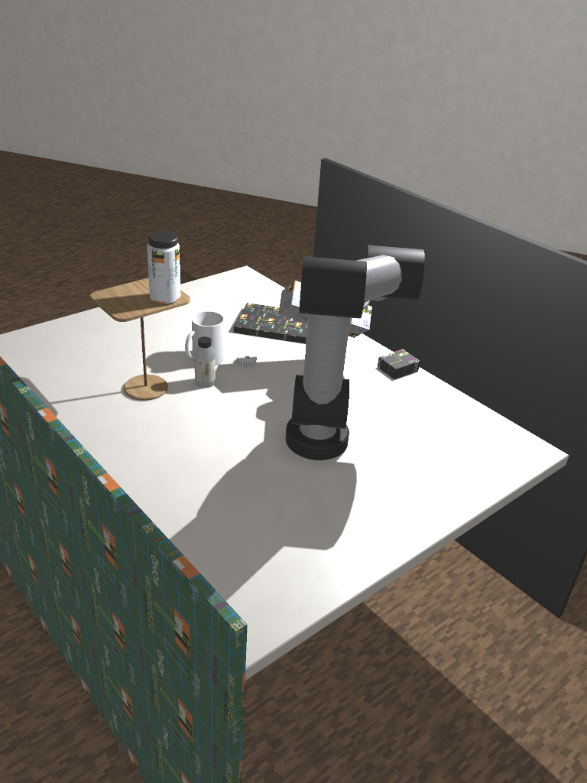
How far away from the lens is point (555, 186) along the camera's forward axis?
436.6 cm

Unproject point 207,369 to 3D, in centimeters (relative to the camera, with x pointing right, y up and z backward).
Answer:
(-19.7, 5.0, -168.6)

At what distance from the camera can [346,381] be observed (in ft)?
4.89

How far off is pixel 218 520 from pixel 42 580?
0.73 metres

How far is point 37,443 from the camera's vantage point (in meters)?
1.47

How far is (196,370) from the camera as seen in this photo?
5.568 feet

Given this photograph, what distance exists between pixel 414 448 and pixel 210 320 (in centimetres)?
59.7

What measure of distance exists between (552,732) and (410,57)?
3.69 m

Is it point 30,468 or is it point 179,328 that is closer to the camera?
point 30,468

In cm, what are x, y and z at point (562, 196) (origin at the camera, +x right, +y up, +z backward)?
(160.1, 116.4, -438.0)

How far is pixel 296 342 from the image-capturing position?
1.91 m

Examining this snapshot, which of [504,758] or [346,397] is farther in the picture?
[504,758]

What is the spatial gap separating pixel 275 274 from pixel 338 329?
2.72 m

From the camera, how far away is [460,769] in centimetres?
175.8

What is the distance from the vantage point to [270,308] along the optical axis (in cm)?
202.1

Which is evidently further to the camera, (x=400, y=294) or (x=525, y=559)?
(x=525, y=559)

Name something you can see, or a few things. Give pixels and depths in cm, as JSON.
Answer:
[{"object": "box", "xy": [398, 364], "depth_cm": 179.4}, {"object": "mug", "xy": [209, 329], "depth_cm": 173.5}]

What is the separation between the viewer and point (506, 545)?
7.295ft
